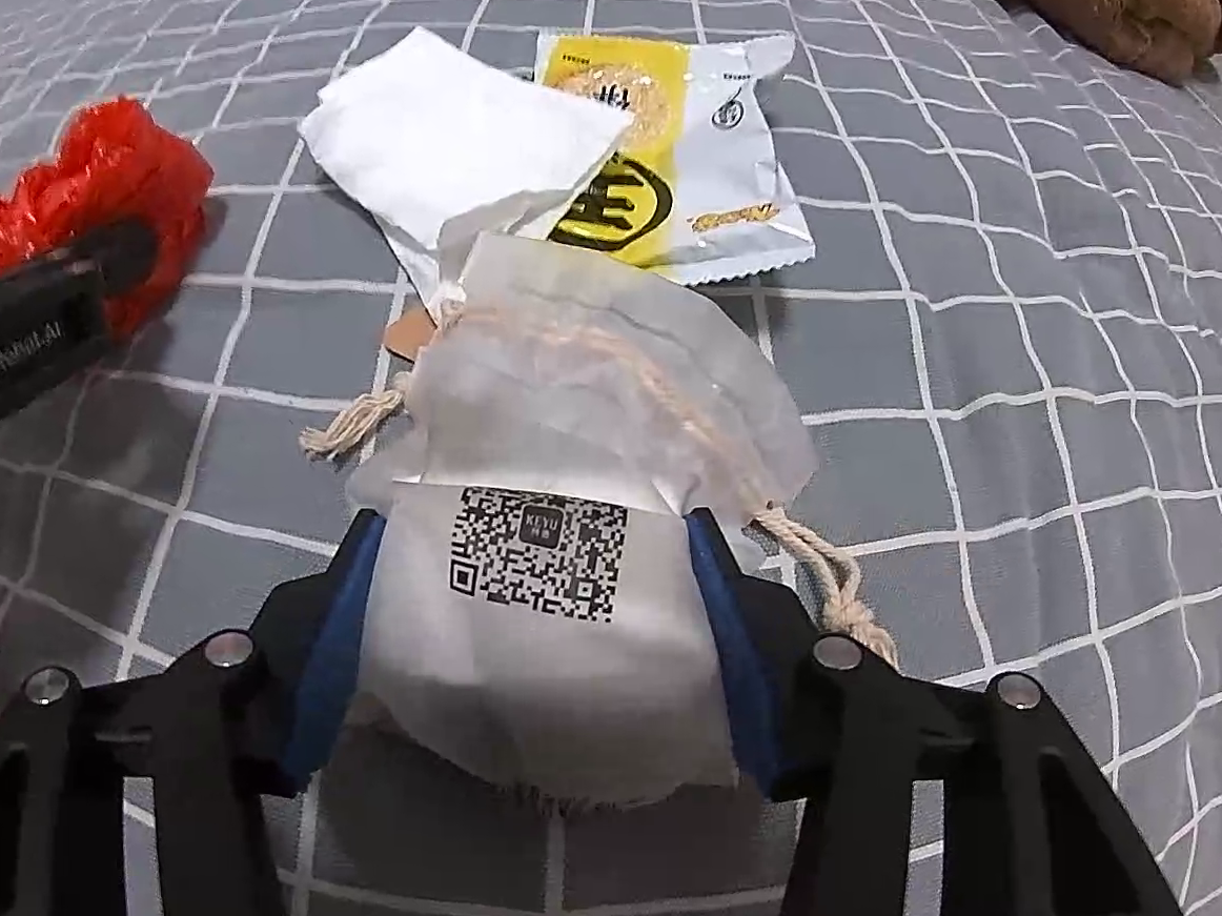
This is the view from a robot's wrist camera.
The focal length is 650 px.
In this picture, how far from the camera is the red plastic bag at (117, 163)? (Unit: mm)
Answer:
Around 140 mm.
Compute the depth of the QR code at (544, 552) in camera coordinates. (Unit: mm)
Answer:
Around 98 mm.
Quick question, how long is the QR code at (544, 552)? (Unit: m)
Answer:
Around 0.026 m.
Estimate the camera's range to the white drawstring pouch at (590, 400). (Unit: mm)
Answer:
Around 120 mm.
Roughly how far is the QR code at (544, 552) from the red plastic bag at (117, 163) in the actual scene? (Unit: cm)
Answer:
Around 14.6 cm.
